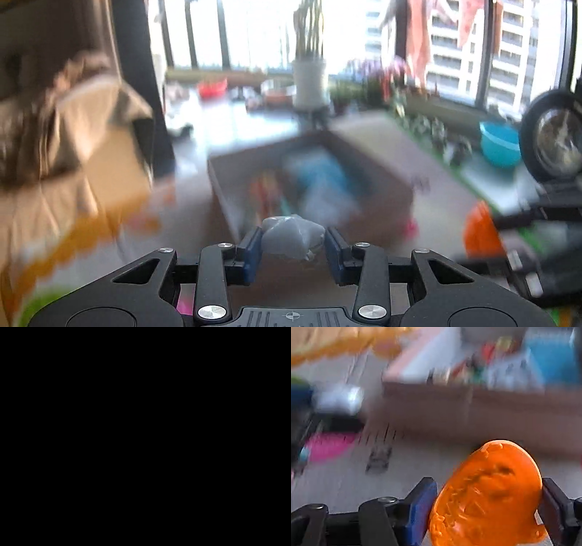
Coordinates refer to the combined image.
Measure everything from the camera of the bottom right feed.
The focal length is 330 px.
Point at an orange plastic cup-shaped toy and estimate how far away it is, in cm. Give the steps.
Location: (488, 512)
Endpoints: (430, 539), (541, 476)
Span in pixels = √((541 − 430)² + (539 − 476)²) = 128 px
Actual span ≈ 4.9 cm
Distance = focal length × actual span ÷ span in pixels = 330 × 4.9 ÷ 128 = 12.6 cm
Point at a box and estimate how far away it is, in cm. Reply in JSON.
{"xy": [490, 417], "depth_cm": 27.6}
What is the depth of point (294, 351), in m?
0.958
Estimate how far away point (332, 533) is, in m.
0.081
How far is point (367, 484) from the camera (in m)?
0.279
